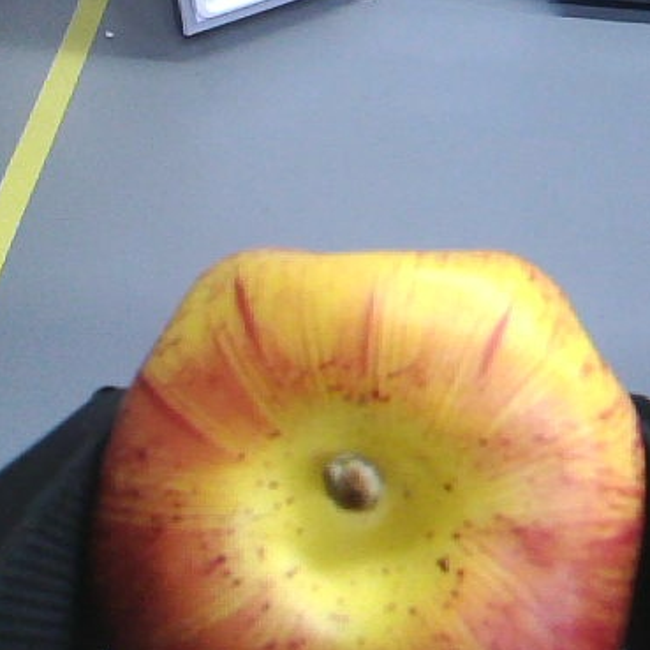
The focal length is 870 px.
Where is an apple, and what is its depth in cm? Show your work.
Position in the image: (372, 471)
Opposite edges: (103, 468), (642, 468)
Span in pixels = 642 - 103 = 539 px
True span ≈ 6.1 cm
Depth = focal length * true span / span in pixels = 870 * 6.1 / 539 = 9.8 cm
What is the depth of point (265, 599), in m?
0.093
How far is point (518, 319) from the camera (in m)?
0.101
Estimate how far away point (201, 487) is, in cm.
9.6
